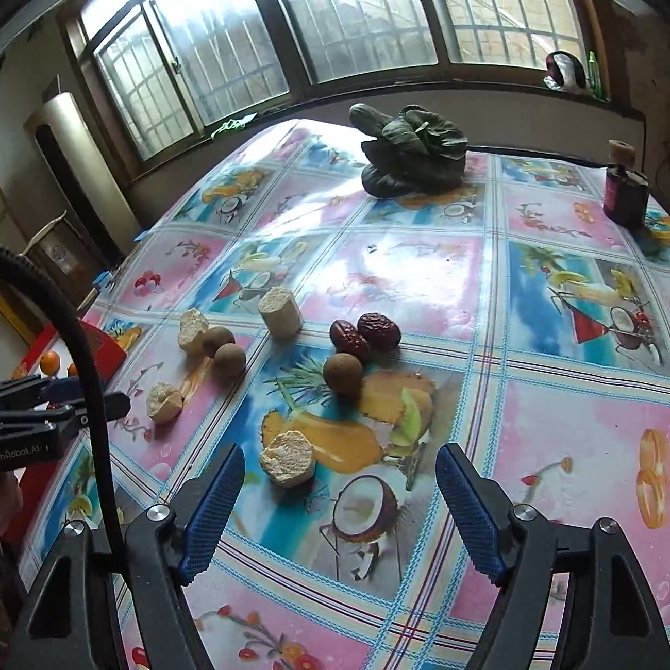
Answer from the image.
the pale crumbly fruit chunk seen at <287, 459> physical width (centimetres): 2.7
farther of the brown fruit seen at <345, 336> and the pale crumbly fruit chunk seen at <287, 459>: brown fruit
